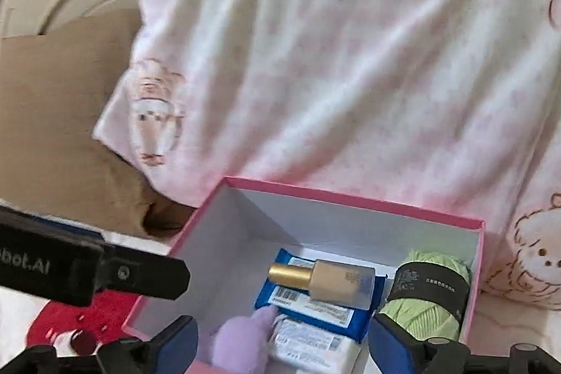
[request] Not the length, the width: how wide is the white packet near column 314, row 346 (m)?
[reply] 0.044
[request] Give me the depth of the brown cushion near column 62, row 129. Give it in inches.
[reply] 22.0
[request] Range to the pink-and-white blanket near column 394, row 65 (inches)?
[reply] 12.4
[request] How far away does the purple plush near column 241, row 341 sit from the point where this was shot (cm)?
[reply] 37.3
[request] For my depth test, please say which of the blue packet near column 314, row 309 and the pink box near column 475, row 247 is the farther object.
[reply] blue packet
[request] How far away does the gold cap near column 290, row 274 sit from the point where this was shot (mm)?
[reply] 411
